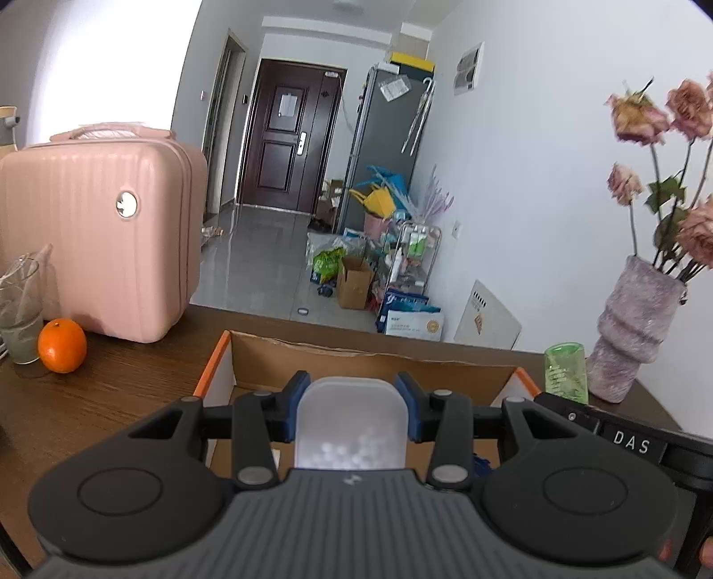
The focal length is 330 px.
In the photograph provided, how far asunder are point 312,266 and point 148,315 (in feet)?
7.296

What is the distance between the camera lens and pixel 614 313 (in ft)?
1.379

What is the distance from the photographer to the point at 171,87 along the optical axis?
1.839 metres

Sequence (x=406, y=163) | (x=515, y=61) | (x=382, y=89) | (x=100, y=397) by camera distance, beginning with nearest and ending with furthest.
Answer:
(x=100, y=397) → (x=515, y=61) → (x=382, y=89) → (x=406, y=163)

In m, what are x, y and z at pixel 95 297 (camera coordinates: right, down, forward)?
(-0.297, 0.001, 0.298)

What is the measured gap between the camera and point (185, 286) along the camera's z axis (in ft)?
1.226

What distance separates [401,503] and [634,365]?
584 mm

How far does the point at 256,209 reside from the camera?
4327mm

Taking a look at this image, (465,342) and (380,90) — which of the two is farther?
(380,90)

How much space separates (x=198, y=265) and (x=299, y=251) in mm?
2800

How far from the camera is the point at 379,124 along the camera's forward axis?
8.399ft

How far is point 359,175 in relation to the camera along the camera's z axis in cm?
270.9

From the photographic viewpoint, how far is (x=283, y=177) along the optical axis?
14.154ft

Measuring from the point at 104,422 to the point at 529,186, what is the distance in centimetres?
137.6

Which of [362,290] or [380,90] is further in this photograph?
[380,90]

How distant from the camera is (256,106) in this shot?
383.8 cm

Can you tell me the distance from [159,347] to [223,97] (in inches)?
151.33

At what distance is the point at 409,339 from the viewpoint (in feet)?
1.666

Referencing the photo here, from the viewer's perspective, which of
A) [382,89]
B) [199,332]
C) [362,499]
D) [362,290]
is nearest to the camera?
[362,499]

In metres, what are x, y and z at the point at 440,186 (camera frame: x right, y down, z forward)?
(0.570, -0.727, 2.075)

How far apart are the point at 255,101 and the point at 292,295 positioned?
3.158 m

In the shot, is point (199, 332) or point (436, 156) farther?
point (436, 156)

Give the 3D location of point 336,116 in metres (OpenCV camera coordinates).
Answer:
(-0.236, -2.415, 3.991)
